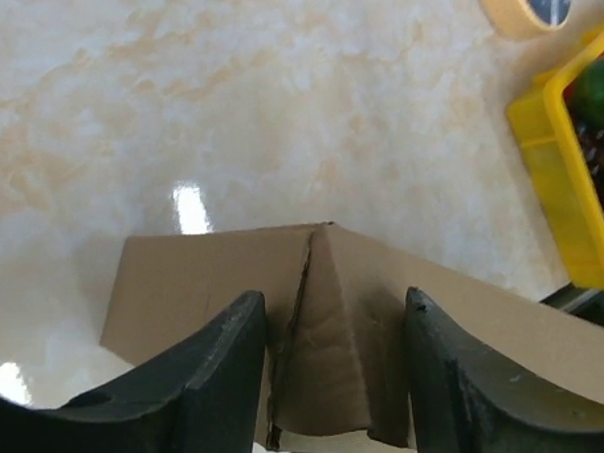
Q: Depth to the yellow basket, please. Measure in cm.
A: 48.6
